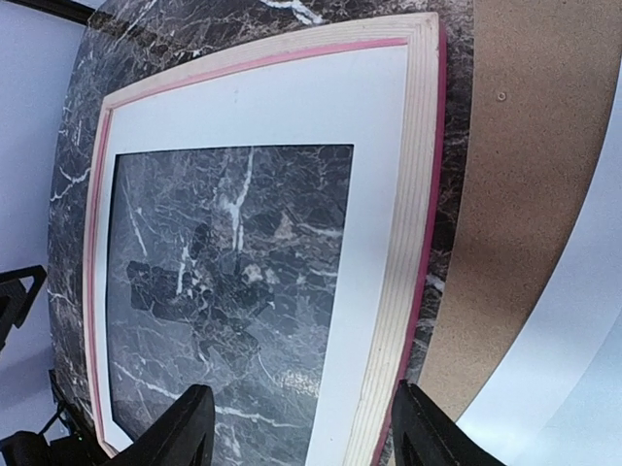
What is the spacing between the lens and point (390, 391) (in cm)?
13.8

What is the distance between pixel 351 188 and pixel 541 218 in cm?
9.0

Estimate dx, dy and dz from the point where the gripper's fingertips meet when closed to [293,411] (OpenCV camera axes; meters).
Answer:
(-0.005, 0.054, 0.087)

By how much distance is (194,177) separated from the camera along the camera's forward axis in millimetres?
230

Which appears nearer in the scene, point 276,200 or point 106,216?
point 276,200

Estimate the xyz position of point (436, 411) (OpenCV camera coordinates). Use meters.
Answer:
(0.035, 0.046, 0.073)

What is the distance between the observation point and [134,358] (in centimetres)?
28.1

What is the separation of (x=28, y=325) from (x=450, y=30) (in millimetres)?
733

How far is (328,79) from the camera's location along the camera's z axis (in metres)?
0.166

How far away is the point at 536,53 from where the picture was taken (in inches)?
4.34

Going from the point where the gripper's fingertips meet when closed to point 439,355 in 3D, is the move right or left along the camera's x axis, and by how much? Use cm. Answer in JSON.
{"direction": "right", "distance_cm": 6.2}

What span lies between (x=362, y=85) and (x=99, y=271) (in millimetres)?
309

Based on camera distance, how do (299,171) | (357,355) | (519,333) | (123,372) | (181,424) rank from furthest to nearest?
1. (123,372)
2. (299,171)
3. (357,355)
4. (519,333)
5. (181,424)

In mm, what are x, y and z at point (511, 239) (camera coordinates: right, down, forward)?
(87, 2, 120)

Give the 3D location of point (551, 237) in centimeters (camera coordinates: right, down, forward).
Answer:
(10.2, 0.1, 11.0)

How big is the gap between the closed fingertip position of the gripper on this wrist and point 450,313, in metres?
0.078

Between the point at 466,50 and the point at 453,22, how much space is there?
0.062 ft

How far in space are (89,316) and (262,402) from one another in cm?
24.1

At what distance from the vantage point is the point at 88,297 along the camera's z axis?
308mm

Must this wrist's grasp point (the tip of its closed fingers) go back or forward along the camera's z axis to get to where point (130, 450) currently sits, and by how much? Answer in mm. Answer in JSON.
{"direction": "back", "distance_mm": 37}

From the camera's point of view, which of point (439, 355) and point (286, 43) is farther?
point (286, 43)

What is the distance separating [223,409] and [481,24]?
0.285 metres

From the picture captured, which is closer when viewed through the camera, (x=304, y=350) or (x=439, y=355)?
(x=439, y=355)

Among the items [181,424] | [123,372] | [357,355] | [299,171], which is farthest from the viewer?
[123,372]

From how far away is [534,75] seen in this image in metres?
0.112

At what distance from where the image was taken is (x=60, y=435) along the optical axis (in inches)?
18.91

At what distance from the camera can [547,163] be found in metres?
0.111
